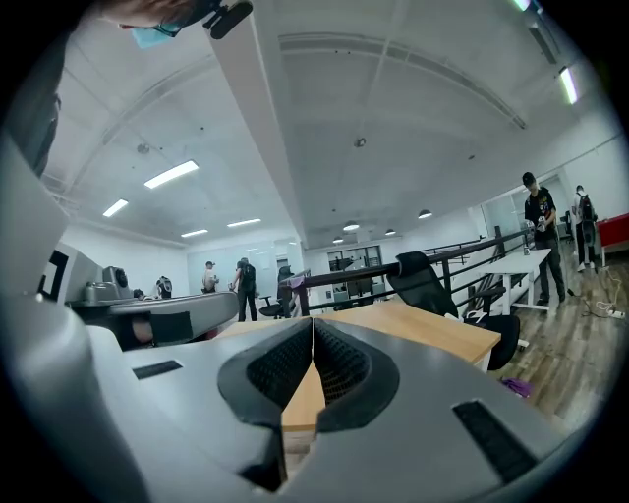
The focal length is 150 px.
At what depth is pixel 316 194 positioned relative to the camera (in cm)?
409.4

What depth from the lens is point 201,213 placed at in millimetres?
4158

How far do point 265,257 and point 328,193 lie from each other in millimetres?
3195

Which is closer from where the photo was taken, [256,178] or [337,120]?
[337,120]

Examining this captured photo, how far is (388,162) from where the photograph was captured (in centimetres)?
299.7

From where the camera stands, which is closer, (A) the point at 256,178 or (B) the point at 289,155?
(B) the point at 289,155

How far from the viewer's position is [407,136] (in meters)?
2.22

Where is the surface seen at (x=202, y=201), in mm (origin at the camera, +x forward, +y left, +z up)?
(3641, 3313, 1373)

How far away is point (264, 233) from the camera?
18.125 feet

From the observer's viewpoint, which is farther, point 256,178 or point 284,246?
point 284,246

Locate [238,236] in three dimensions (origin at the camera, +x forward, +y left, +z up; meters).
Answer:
(5.439, 3.038, 0.479)

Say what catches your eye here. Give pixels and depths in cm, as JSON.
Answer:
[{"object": "table", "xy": [423, 329], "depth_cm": 50.6}]

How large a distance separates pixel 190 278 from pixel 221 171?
4.77 meters

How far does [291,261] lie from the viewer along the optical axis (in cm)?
538.7

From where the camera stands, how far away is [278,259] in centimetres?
535.2

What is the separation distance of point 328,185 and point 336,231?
2.50 metres

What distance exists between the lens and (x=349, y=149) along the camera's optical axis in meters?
2.63

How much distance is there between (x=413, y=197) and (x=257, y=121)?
5424mm
